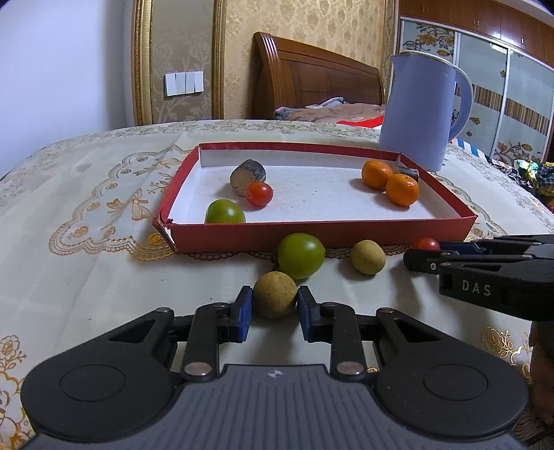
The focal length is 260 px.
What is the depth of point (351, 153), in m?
0.362
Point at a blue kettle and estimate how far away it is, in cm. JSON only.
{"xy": [420, 110], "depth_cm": 38.6}
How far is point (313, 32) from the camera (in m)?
1.293
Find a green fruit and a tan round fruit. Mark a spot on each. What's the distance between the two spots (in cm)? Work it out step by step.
Green fruit: pixel (224, 213), depth ≈ 20.1 cm
Tan round fruit: pixel (275, 298), depth ≈ 14.2 cm
Gap in the image plane ≈ 6.5 cm
Depth gap = 20.1 - 14.2 = 5.9 cm
Distance = √(gap in the image plane² + depth gap²) = √(6.5² + 5.9²) = 8.8 cm
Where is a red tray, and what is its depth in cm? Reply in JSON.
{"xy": [231, 237], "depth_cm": 19.0}
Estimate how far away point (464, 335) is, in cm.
14.2
